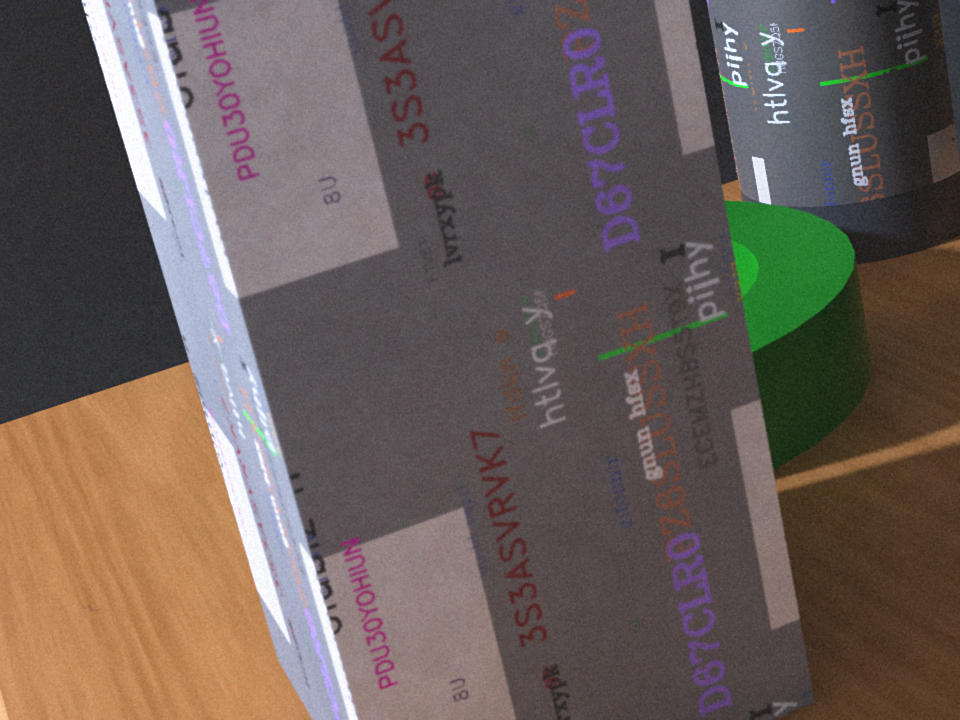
* **the surface at (533,345) distance from lens:** 24.0 cm
* **the surface at (775,335) vs the surface at (293,146) farther:** the surface at (775,335)
* **the surface at (343,467) camera distance:** 23.6 cm
* **the surface at (293,146) ↔ the surface at (694,348) distance:** 6.2 cm
* **the surface at (694,348) camera depth:** 24.9 cm
* **viewer distance to the surface at (443,626):** 24.7 cm
* **depth to the surface at (261,248):** 22.4 cm
